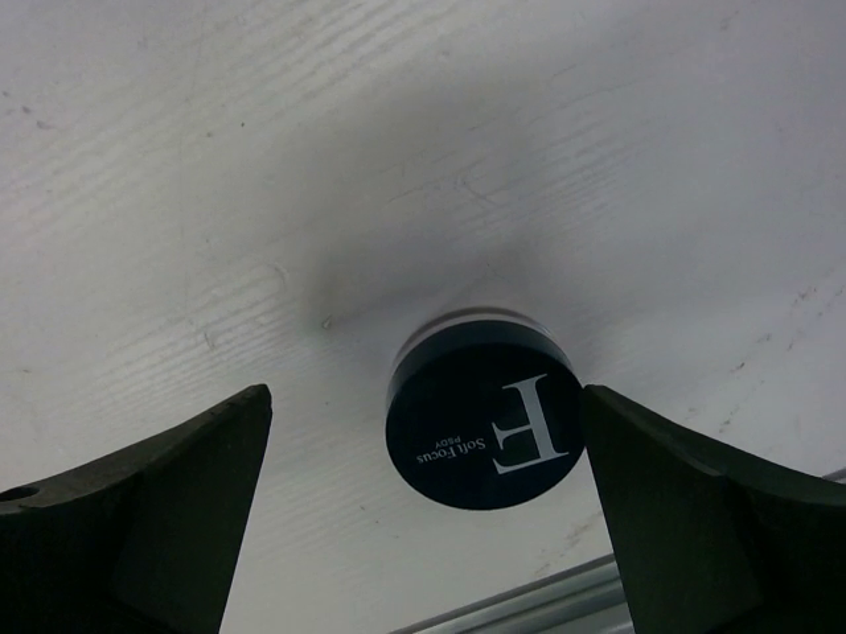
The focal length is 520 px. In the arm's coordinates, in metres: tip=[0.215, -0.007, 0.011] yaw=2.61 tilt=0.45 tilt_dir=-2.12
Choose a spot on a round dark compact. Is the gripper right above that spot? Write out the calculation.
Round dark compact: pixel (485, 416)
Going straight down, the gripper lands at: (422, 387)
Gap right in the picture ≈ 0.020 m
Gap up in the picture ≈ -0.010 m
Picture right, in the arm's axes = (cos(yaw), sin(yaw)) = (cos(2.61), sin(2.61)) = (-0.862, 0.507)
Picture up, in the arm's axes = (-sin(yaw), cos(yaw)) = (-0.507, -0.862)
Move = gap right × picture right + gap up × picture up = 0.020 × (-0.862, 0.507) + (-0.010) × (-0.507, -0.862) = (-0.012, 0.019) m
New position = tip + move = (0.215, -0.007) + (-0.012, 0.019) = (0.203, 0.012) m
Distance to move = √((-0.012)² + 0.019²) = 0.022 m
Lined up (within 0.02 m)? 0.022 ≥ 0.02, so no
